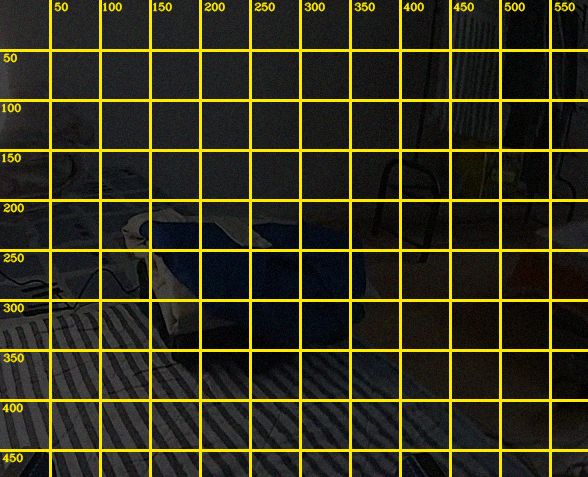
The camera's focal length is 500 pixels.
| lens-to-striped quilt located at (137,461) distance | 0.5 m |
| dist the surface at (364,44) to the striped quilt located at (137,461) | 2.1 m |
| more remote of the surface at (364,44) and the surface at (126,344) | the surface at (364,44) |
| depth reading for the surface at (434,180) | 2.2 m |
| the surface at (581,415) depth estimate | 1.2 m |
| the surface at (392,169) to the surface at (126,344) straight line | 2.0 m |
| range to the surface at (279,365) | 0.7 m |
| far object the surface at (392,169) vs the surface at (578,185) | the surface at (578,185) |
